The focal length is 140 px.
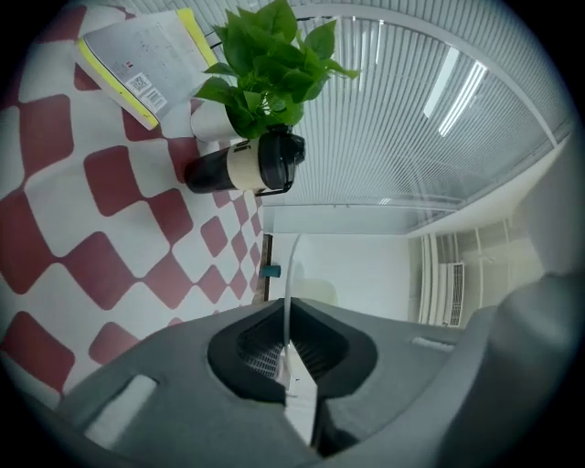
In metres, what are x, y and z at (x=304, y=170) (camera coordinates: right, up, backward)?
(0.078, 0.338, -0.709)

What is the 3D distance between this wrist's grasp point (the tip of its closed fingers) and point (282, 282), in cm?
239.4

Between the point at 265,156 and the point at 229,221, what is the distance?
0.777 feet

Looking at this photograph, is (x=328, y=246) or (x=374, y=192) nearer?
(x=374, y=192)

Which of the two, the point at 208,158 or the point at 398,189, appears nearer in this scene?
the point at 208,158

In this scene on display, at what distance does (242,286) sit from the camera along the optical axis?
40.2 cm

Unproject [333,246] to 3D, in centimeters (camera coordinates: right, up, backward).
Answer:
(68.0, -21.8, -213.4)

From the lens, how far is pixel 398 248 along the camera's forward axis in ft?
6.219

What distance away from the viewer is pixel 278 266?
236.3 centimetres

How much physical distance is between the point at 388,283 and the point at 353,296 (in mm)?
620

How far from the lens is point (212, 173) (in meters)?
0.194

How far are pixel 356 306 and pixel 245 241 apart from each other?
2.230 meters

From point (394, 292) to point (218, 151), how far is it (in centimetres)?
267.0

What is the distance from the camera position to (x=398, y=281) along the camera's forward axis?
1.829 meters

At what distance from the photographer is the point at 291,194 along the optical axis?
38.53 inches

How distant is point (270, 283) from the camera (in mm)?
2400

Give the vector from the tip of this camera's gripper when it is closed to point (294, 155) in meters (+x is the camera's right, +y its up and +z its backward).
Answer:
(-0.002, 0.160, -0.067)

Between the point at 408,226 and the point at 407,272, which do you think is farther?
the point at 407,272

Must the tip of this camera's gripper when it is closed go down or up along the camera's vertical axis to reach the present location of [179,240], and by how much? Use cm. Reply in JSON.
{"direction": "up", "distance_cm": 3.9}

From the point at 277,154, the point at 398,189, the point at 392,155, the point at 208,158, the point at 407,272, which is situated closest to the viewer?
the point at 277,154

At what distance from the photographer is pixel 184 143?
0.630 ft

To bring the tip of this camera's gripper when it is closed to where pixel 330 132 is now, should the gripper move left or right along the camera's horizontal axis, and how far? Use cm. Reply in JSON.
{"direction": "right", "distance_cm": 14.9}

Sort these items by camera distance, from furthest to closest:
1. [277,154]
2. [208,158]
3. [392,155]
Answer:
[392,155], [208,158], [277,154]

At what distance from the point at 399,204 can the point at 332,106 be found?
3.269ft

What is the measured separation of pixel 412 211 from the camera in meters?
1.049

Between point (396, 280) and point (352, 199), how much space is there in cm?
181.2

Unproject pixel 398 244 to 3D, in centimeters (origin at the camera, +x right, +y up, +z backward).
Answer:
(175.9, -19.2, -189.9)
